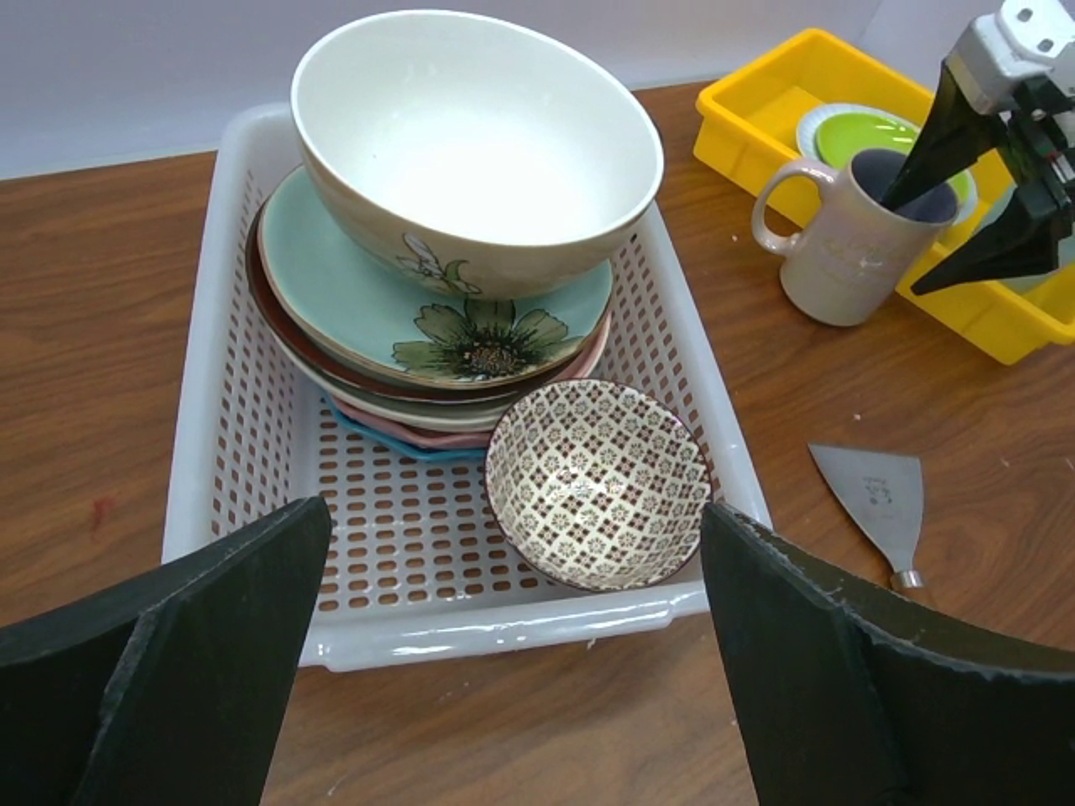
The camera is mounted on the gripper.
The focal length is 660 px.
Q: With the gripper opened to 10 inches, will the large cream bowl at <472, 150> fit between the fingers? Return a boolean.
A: True
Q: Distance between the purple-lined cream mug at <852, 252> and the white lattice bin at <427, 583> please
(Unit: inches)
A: 15.0 inches.
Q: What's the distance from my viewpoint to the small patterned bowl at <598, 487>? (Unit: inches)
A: 14.8 inches.
